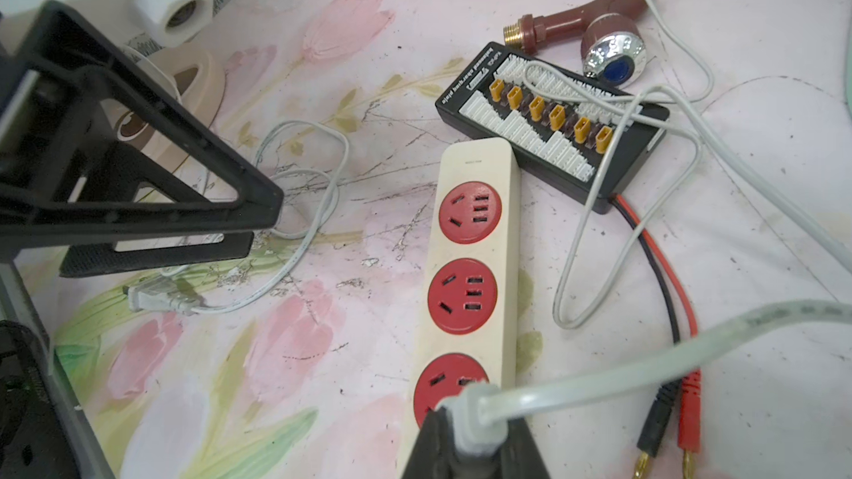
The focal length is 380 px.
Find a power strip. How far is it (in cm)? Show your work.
Position in the image: (465, 351)
Opposite edges: (422, 301), (516, 314)
Apparent span = √((516 - 422)² + (314 - 301)²) = 95 px
Physical span ≈ 4.9 cm
Depth = focal length · physical span / apparent span = 380 · 4.9 / 95 = 19.6 cm
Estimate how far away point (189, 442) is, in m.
0.238
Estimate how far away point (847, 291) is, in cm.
17.3
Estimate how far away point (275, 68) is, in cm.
41.0
